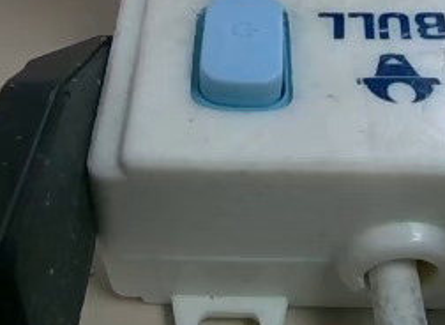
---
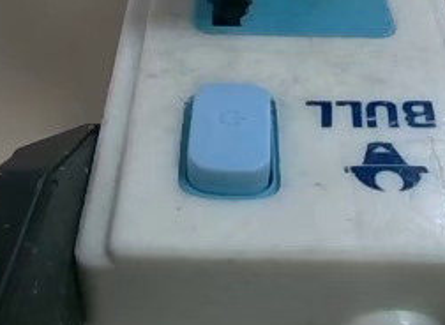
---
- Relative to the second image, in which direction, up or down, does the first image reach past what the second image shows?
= down
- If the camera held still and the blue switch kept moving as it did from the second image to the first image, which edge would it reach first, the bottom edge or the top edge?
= the top edge
